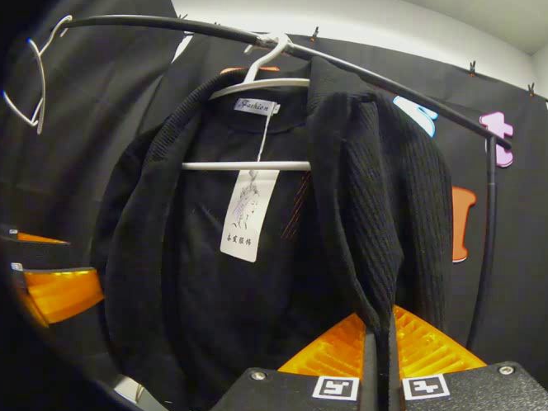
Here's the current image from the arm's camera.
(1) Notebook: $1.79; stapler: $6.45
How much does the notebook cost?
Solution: $1.79
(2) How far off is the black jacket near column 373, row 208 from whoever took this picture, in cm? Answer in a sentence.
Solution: The black jacket near column 373, row 208 sits about 12.8 centimeters away.
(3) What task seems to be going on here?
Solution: Handling hanging clothes
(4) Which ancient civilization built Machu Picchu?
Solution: Machu Picchu was built by the Inca.
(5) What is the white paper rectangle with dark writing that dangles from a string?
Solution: A clothing tag
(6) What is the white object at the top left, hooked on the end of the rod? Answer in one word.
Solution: Hanger
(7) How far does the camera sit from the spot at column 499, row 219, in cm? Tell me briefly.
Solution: Estimated at 74.5 centimeters.
